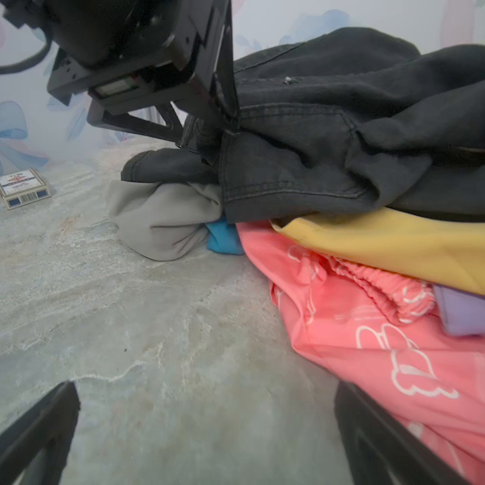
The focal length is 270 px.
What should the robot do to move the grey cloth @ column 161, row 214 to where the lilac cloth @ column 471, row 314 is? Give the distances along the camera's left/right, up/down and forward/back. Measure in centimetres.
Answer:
right 21.3 / down 6.9 / back 10.8
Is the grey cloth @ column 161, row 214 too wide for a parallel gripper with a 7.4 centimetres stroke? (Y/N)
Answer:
Y
